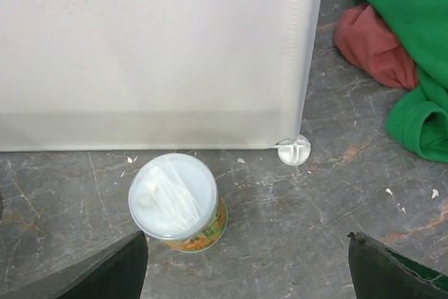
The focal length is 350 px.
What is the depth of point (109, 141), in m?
0.377
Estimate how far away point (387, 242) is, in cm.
35.7
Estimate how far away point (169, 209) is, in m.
0.289
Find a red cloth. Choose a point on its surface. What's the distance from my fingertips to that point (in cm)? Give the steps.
Where the fingertips would meet: pixel (246, 244), depth: about 14.9 cm
Red cloth: pixel (364, 39), depth: about 37.7 cm
Ahead = object depth - fingertip depth = 37.7 - 14.9 = 22.8 cm
Right of the fingertips: about 12.4 cm
Down from the fingertips: about -19.4 cm
Straight-line distance = sqrt(ahead^2 + right^2 + down^2) = sqrt(22.8^2 + 12.4^2 + (-19.4)^2) = 32.4 cm
